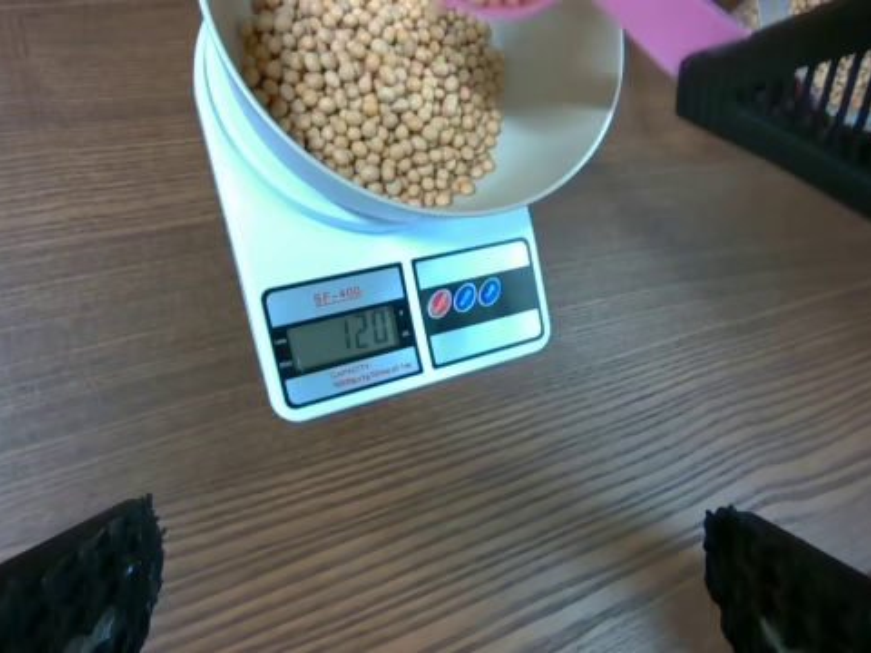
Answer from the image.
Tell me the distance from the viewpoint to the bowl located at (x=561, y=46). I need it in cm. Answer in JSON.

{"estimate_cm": 27.0}

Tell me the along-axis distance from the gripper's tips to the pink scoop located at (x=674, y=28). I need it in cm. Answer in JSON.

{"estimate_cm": 11.9}

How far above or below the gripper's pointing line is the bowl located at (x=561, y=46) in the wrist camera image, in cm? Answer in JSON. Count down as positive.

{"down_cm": -7.0}

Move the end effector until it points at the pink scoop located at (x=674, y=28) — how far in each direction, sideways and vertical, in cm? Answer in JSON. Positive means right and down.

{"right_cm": 6.6, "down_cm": -7.6}

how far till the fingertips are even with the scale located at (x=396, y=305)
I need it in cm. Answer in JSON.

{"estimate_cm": 19.1}

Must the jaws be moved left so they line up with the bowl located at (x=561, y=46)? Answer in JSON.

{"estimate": false}

